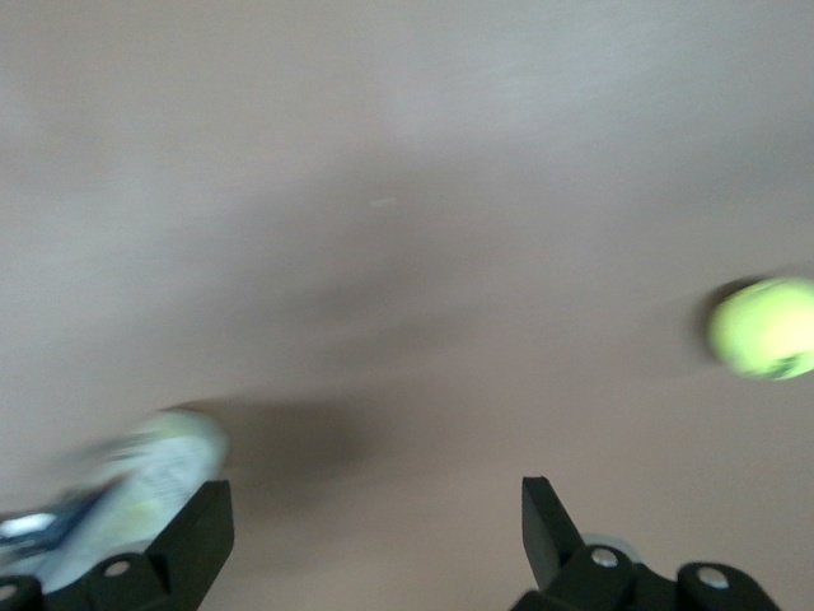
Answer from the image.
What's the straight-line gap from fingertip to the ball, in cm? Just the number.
28.3
